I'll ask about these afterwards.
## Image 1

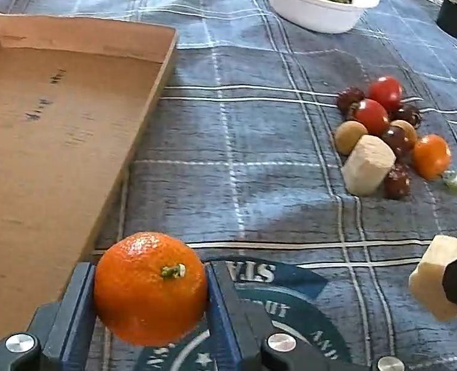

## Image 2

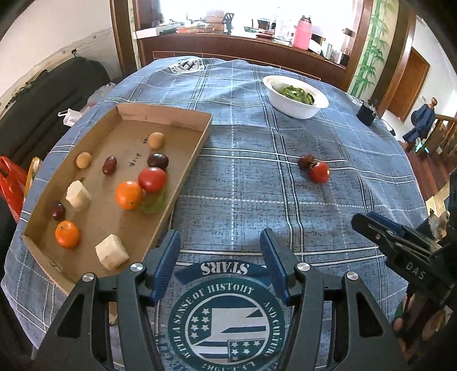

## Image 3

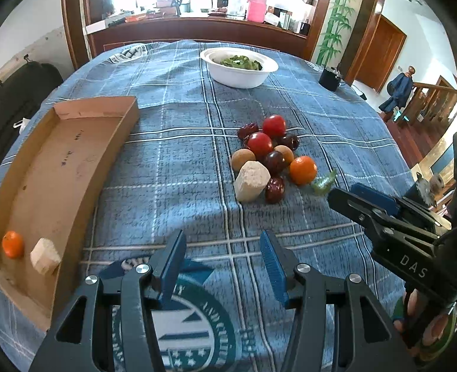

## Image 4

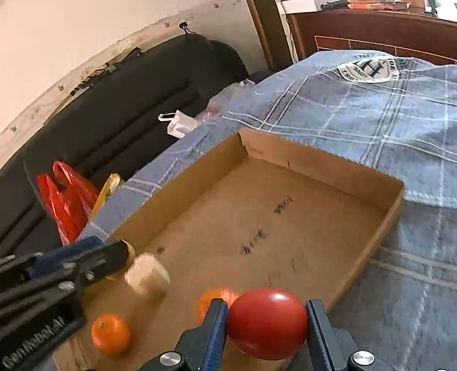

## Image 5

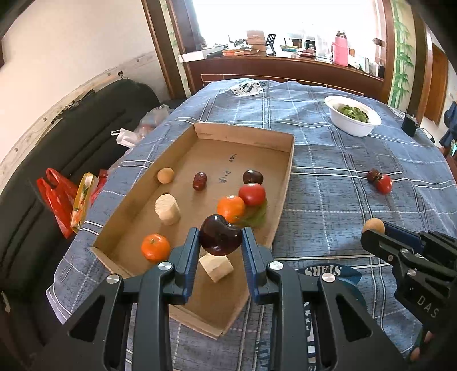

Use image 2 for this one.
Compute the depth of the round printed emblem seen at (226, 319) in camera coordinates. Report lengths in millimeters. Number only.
139
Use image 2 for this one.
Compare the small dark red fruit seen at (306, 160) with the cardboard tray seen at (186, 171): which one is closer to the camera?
cardboard tray
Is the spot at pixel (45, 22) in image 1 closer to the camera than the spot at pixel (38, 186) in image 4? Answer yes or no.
yes
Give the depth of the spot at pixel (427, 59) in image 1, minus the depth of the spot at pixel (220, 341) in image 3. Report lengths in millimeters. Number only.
300
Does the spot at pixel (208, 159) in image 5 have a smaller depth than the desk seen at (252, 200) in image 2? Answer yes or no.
no
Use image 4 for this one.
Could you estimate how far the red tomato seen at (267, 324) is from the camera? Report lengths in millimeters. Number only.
98
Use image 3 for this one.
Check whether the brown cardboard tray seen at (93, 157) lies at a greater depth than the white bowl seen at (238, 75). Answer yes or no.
no
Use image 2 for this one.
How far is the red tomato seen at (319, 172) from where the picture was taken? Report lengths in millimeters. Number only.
223
